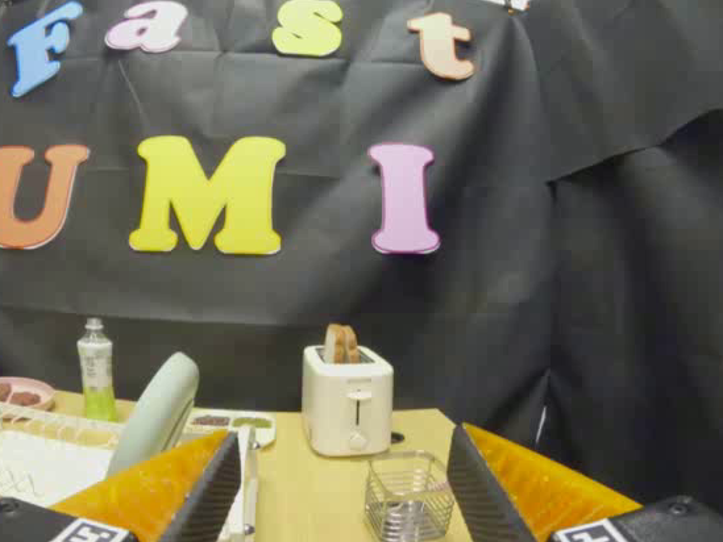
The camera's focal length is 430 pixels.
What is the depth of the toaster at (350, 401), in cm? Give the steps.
True size ≈ 13.3 cm
Opposite edges: (302, 401), (391, 401)
Size in pixels = 391 - 302 = 89 px
Depth = focal length × true size / size in pixels = 430 × 13.3 / 89 = 64.3 cm
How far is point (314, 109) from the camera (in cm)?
92.1
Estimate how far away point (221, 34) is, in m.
0.868
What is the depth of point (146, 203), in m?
0.828
